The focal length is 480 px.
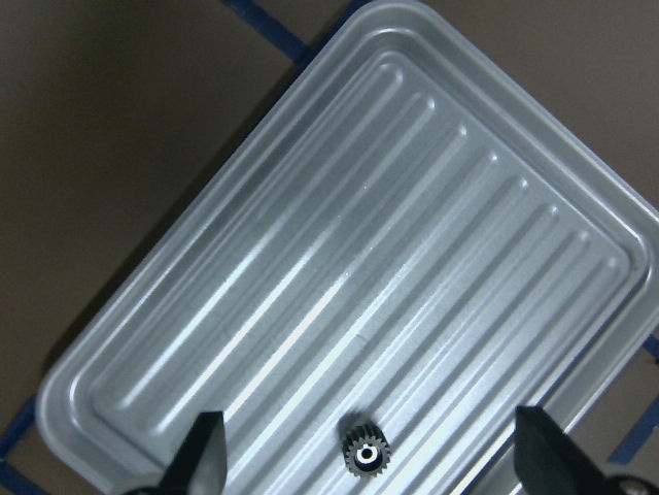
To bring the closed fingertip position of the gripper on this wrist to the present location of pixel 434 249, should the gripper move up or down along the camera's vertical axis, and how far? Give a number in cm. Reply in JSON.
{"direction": "up", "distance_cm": 5.7}

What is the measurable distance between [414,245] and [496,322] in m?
0.055

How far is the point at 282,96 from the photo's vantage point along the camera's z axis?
221 mm

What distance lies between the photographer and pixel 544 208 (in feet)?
0.755

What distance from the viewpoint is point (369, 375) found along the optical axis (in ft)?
0.752

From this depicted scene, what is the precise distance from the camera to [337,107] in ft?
0.733

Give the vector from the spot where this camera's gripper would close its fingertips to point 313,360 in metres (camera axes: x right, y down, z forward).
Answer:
(-0.020, -0.004, 0.068)

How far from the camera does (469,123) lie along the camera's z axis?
22.7 centimetres

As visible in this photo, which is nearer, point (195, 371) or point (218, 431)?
point (218, 431)

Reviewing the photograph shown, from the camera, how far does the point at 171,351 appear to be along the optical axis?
22.5cm

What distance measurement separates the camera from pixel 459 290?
0.754 feet

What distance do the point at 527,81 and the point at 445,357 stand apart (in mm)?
138

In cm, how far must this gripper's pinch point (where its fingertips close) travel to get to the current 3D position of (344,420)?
7.4

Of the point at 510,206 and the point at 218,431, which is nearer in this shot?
the point at 218,431

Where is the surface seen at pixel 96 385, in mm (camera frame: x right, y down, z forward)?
(-110, 64, 223)

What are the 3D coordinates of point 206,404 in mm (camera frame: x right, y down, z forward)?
(-59, 74, 226)

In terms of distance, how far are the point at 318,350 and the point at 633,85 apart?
7.88 inches

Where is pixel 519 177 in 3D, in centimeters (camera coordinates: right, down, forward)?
(9.0, -3.3, 22.9)

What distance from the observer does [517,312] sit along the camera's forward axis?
9.12 inches

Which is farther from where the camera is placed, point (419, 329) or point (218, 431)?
point (419, 329)

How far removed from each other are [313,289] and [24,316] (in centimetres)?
13.6

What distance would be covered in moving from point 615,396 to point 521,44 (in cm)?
17.9

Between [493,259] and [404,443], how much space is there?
9.9 cm

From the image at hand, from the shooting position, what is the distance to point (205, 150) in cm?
22.4

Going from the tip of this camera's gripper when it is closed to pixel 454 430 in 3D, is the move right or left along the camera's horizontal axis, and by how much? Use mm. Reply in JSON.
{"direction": "right", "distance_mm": 48}
